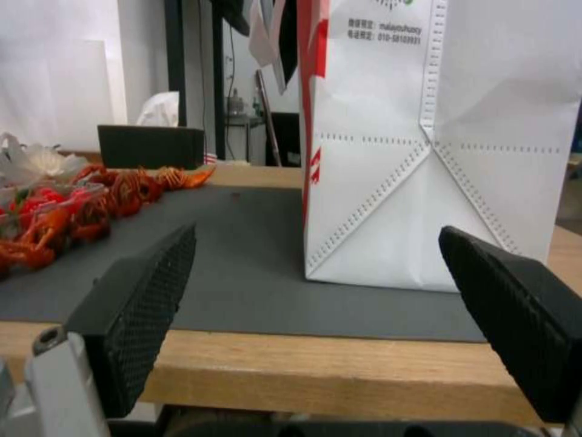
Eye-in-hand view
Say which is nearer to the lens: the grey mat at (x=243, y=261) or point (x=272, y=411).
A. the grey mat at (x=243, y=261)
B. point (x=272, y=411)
B. point (x=272, y=411)
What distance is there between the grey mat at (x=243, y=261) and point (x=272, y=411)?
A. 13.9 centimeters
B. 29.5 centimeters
A. 13.9 centimeters
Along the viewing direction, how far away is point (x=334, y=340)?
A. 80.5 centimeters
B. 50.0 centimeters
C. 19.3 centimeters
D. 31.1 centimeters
C. 19.3 centimeters
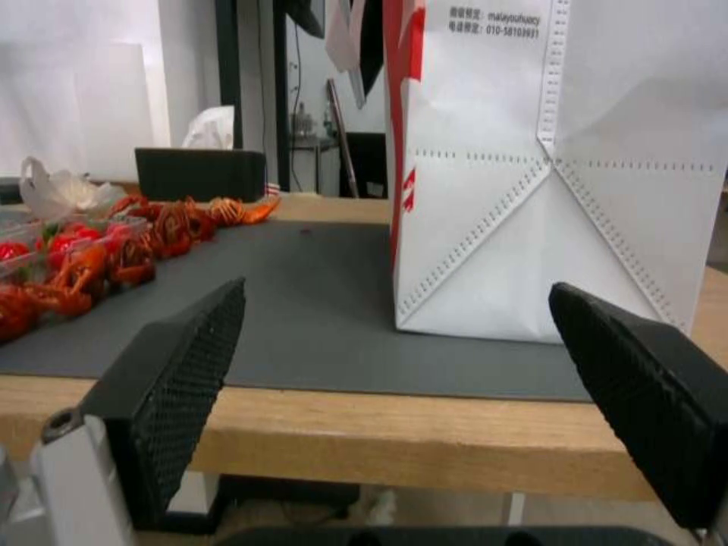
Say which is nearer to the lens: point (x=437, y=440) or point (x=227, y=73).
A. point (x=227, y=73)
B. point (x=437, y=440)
B. point (x=437, y=440)
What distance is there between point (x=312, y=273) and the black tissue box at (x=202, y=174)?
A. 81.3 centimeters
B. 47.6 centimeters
B. 47.6 centimeters
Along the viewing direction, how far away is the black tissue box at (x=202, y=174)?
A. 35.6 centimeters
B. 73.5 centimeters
B. 73.5 centimeters
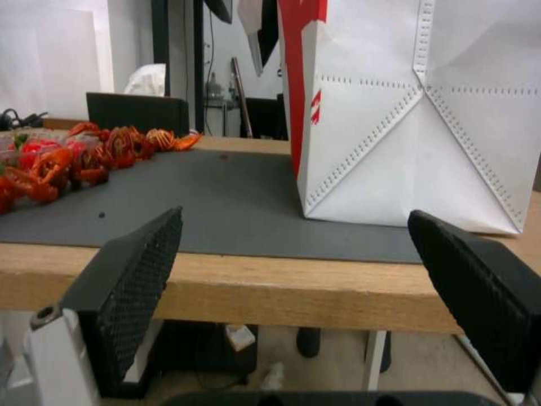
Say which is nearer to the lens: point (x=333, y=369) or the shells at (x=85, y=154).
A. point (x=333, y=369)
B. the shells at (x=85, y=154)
B. the shells at (x=85, y=154)
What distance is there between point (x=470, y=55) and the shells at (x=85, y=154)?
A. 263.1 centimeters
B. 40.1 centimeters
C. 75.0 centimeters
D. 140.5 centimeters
B. 40.1 centimeters
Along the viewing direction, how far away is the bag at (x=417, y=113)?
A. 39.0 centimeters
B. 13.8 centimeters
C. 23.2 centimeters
C. 23.2 centimeters
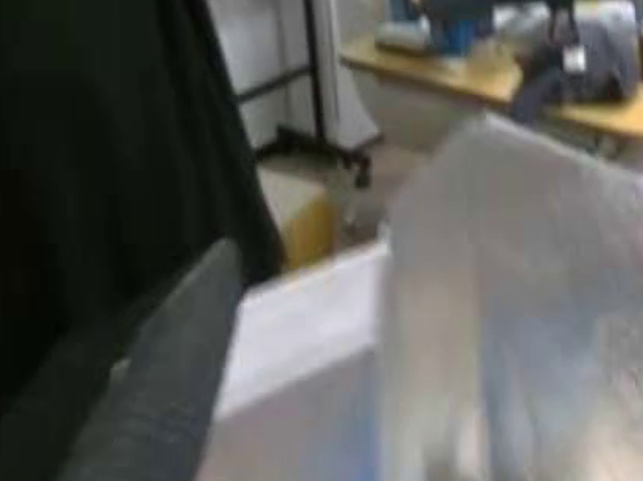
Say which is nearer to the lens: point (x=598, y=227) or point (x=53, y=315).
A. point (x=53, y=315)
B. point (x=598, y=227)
B. point (x=598, y=227)
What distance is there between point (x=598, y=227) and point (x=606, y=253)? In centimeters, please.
0.9 centimeters
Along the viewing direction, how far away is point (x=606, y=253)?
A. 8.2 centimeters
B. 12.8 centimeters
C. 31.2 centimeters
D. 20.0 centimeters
C. 31.2 centimeters
